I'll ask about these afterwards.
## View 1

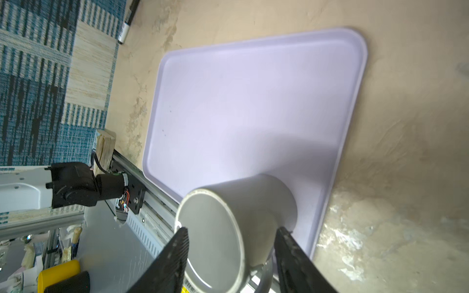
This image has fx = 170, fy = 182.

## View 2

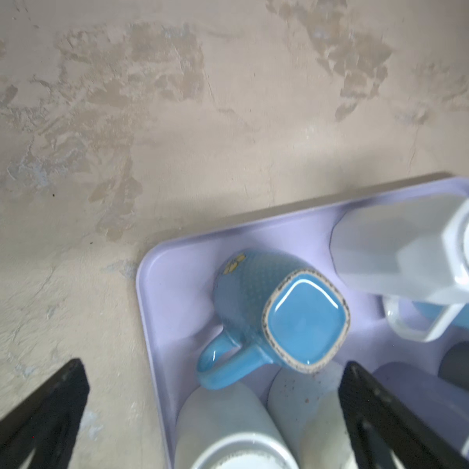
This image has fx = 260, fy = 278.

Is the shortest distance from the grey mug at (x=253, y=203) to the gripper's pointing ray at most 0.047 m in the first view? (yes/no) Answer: yes
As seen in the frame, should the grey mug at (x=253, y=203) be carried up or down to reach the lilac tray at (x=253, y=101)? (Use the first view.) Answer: up
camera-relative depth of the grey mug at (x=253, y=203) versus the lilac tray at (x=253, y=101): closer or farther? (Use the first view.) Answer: closer
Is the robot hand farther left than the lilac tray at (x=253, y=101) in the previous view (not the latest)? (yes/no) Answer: yes
